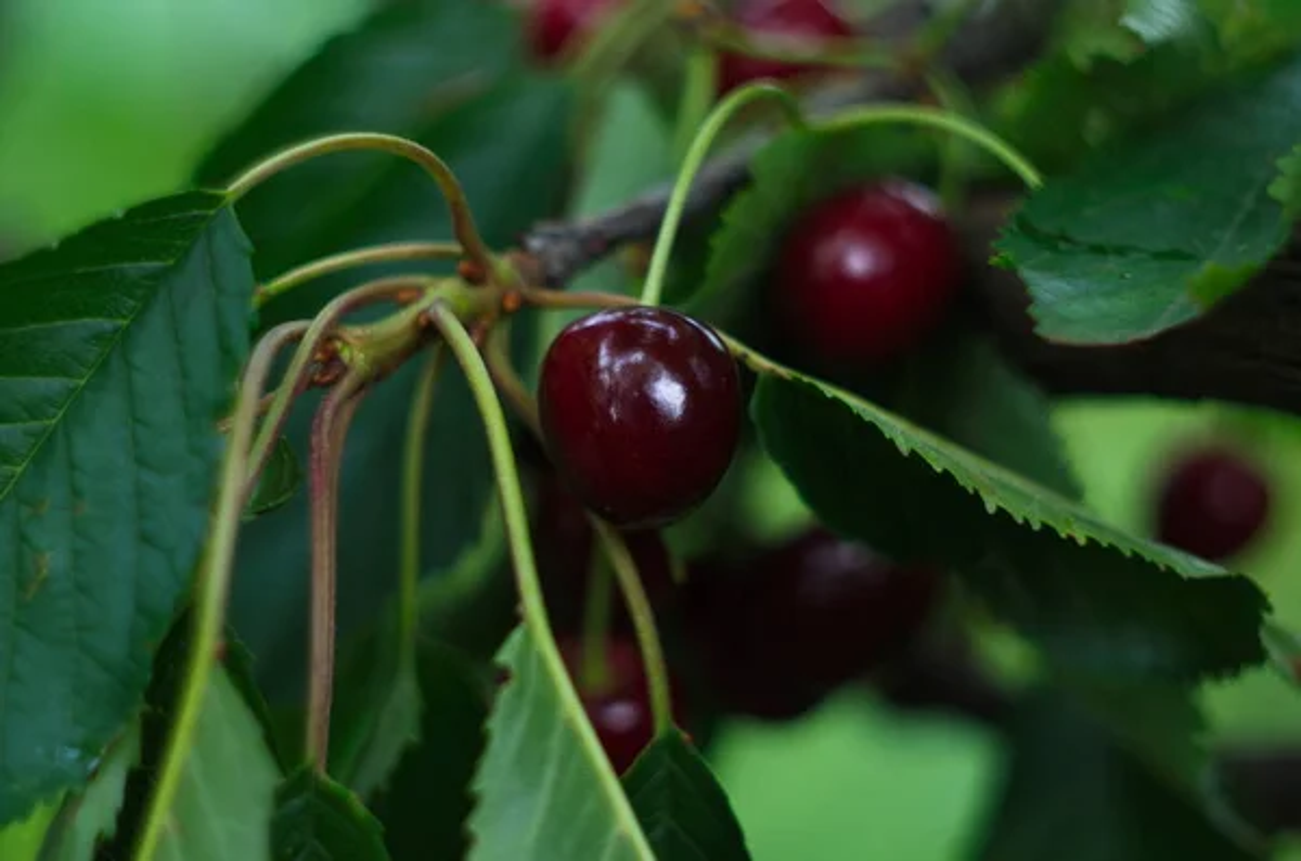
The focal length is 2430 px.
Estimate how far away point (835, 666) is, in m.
0.321
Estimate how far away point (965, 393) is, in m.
0.296
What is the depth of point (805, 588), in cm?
31.4
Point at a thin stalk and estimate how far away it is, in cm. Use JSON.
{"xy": [525, 556], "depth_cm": 24.0}
